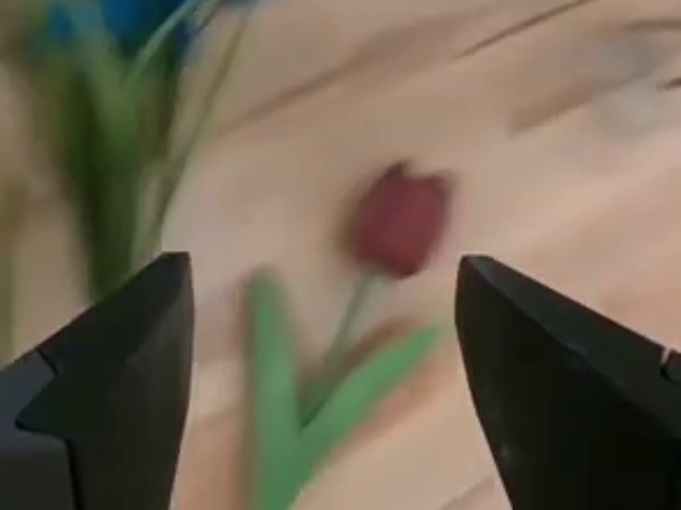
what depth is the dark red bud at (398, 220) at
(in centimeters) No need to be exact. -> approximately 36 cm
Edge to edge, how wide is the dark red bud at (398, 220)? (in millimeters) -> approximately 45 mm
